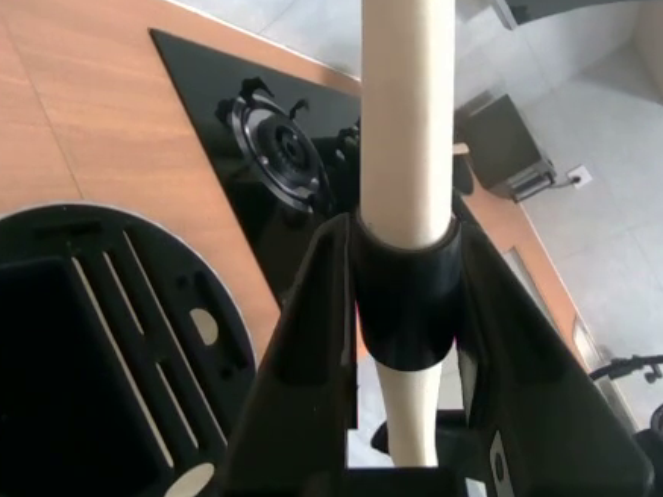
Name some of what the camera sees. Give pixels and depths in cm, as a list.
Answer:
- black stove (284, 147): 68.6 cm

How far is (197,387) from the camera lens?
0.23 metres

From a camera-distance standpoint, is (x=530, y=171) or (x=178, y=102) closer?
(x=178, y=102)

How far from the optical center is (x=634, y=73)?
184.5 centimetres

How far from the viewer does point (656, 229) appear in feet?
6.05

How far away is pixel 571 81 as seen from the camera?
6.418ft

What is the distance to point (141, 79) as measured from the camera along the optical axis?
0.55m

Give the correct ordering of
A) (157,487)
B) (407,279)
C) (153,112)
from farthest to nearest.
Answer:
(153,112) > (157,487) > (407,279)

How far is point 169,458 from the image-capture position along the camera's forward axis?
7.87 inches

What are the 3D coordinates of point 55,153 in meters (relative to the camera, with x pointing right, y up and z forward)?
(-0.232, 0.080, 0.434)

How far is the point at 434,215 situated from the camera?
9.1cm

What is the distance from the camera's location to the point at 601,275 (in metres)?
1.94

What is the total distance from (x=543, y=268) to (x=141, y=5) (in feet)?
5.54

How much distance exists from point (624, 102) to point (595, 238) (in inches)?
21.43

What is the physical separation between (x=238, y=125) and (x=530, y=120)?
1.73 meters

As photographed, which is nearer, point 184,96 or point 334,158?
point 184,96

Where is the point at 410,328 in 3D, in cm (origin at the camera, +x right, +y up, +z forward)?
(1.6, -1.6, 10.1)

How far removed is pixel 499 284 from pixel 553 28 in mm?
1631
